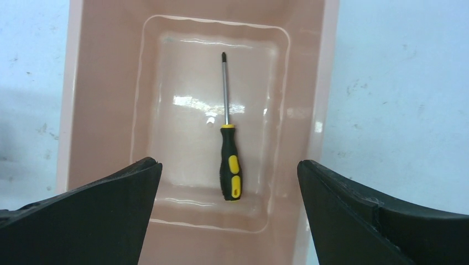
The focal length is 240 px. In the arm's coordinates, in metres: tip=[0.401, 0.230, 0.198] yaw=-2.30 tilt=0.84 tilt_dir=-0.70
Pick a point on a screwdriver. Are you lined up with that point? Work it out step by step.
Screwdriver: pixel (227, 128)
Where the gripper would land if lowered straight down: (234, 141)
Offset right in the picture ≈ -0.008 m
Offset up in the picture ≈ 0.017 m
Picture right, in the arm's axes = (cos(yaw), sin(yaw)) = (cos(-2.30), sin(-2.30)) = (-0.666, -0.746)
Picture up, in the arm's axes = (-sin(yaw), cos(yaw)) = (0.746, -0.666)
Move = offset right * picture right + offset up * picture up = -0.008 * (-0.666, -0.746) + 0.017 * (0.746, -0.666) = (0.018, -0.005) m
Target = tip + move = (0.401, 0.230) + (0.018, -0.005) = (0.419, 0.225) m
Length of the move = sqrt(0.018^2 + (-0.005)^2) = 0.019 m
Lined up (within 0.02 m)? 0.019 < 0.02, so yes
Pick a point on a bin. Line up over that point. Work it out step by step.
Bin: pixel (326, 83)
Where the gripper would land if lowered straight down: (234, 141)
Offset right in the picture ≈ 0.076 m
Offset up in the picture ≈ 0.056 m
Picture right, in the arm's axes = (cos(yaw), sin(yaw)) = (cos(-2.30), sin(-2.30)) = (-0.666, -0.746)
Picture up, in the arm's axes = (-sin(yaw), cos(yaw)) = (0.746, -0.666)
Move = offset right * picture right + offset up * picture up = 0.076 * (-0.666, -0.746) + 0.056 * (0.746, -0.666) = (-0.009, -0.094) m
Target = tip + move = (0.401, 0.230) + (-0.009, -0.094) = (0.392, 0.136) m
Length of the move = sqrt((-0.009)^2 + (-0.094)^2) = 0.094 m
Already lined up (within 0.02 m)? 0.094 >= 0.02, so no
